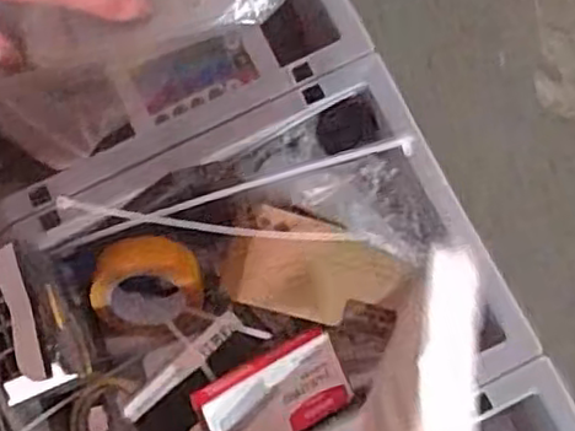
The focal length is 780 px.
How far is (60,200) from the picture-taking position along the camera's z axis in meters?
0.345

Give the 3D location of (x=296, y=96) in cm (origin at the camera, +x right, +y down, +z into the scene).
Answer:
(0.4, -5.6, 36.7)

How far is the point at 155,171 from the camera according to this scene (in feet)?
1.169

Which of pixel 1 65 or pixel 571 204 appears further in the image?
pixel 571 204

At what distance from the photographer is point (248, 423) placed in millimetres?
356

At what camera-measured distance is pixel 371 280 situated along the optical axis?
378 mm

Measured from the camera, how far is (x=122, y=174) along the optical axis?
35.5cm

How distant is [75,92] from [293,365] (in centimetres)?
16.7

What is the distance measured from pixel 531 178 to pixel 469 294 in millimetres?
250

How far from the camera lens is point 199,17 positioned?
14.67 inches

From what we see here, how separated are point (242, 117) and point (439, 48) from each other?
0.190 metres

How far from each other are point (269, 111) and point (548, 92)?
8.76 inches

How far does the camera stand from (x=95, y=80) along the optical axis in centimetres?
37.3

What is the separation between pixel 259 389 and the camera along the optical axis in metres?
0.356

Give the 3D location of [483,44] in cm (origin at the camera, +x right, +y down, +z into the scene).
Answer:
(12.3, -10.9, 50.4)

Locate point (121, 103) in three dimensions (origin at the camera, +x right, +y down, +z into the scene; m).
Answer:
(-0.080, -0.054, 0.367)

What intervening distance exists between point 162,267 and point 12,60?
0.128 metres

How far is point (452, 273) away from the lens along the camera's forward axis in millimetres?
270
